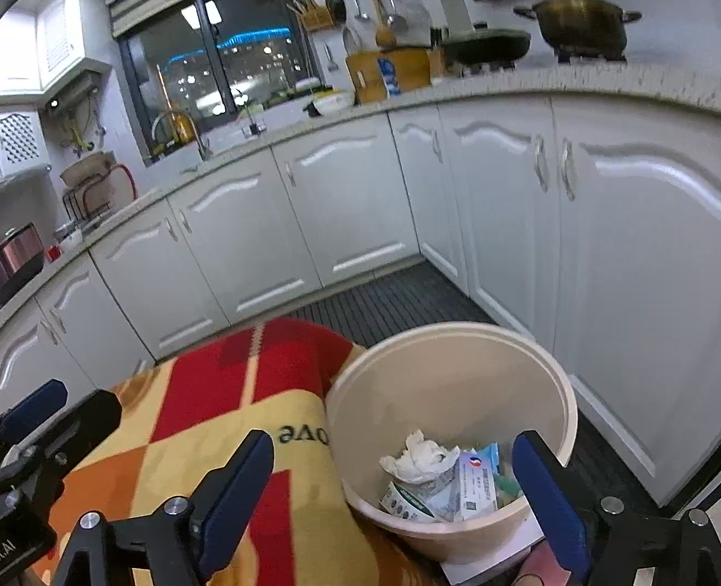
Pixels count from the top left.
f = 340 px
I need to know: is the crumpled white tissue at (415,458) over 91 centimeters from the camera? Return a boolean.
False
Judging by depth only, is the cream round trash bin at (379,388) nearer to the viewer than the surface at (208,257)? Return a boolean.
True
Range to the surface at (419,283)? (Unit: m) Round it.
Around 1.41 meters.
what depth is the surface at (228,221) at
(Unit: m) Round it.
Around 1.28 meters.
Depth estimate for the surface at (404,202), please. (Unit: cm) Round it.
Around 141 centimeters.
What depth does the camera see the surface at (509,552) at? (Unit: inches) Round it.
Around 13 inches.
